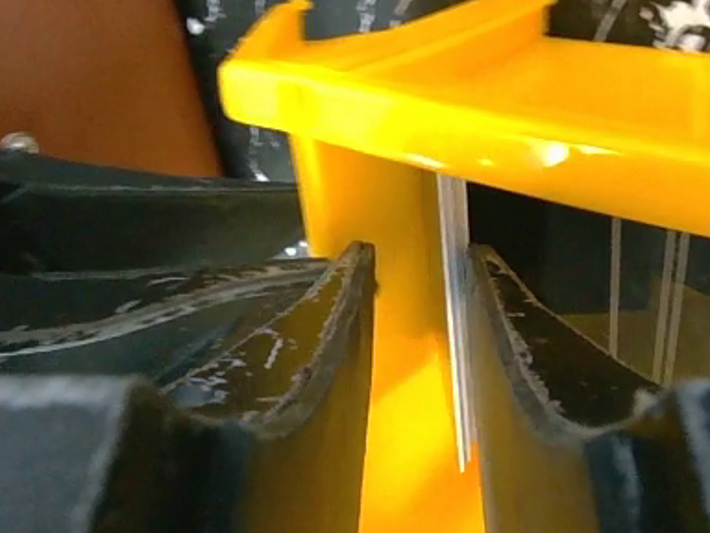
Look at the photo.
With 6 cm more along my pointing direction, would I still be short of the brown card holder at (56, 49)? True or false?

True

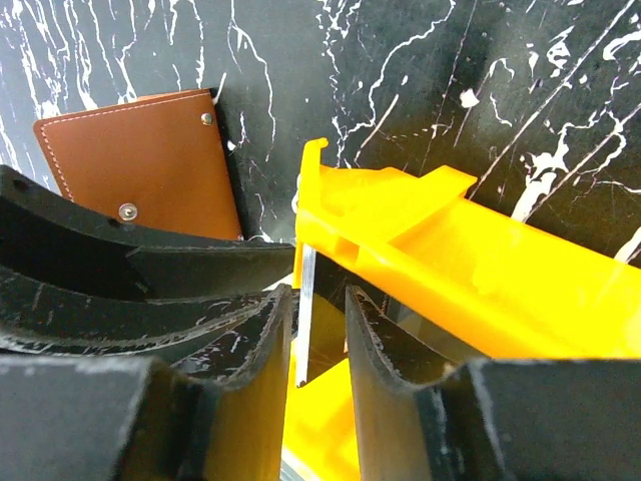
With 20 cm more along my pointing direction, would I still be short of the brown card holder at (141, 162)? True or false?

False

